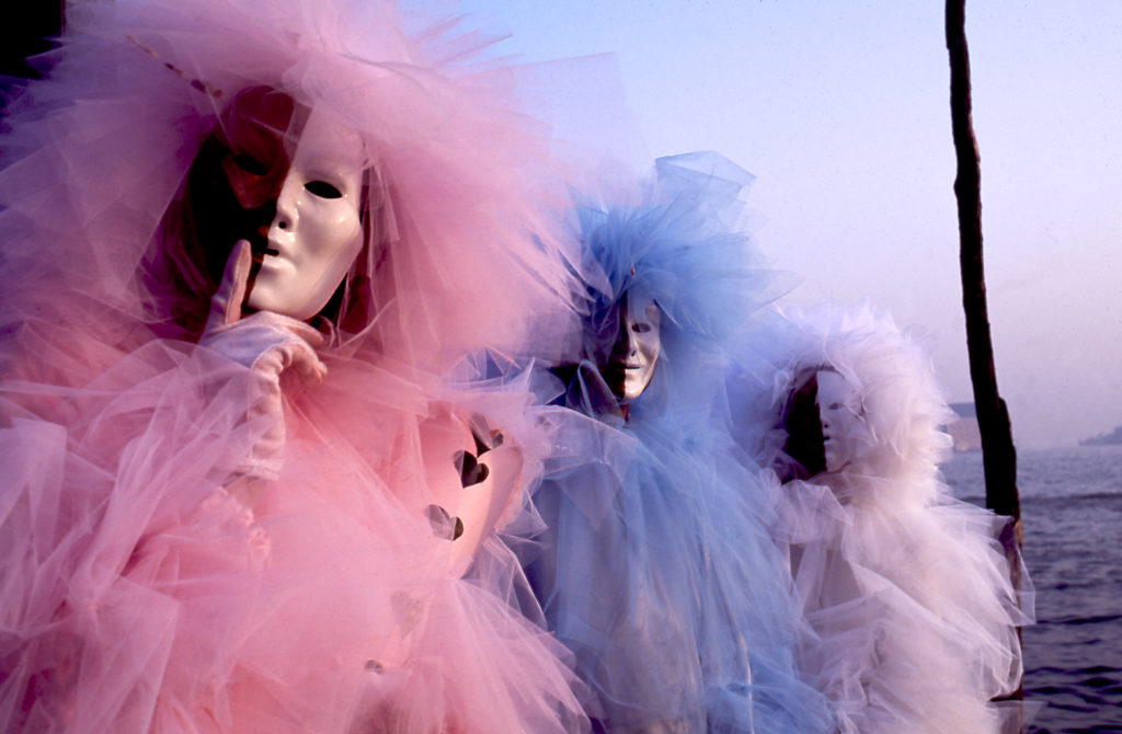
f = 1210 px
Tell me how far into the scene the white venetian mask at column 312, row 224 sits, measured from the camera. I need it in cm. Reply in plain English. The white venetian mask at column 312, row 224 sits 119.0 cm from the camera.
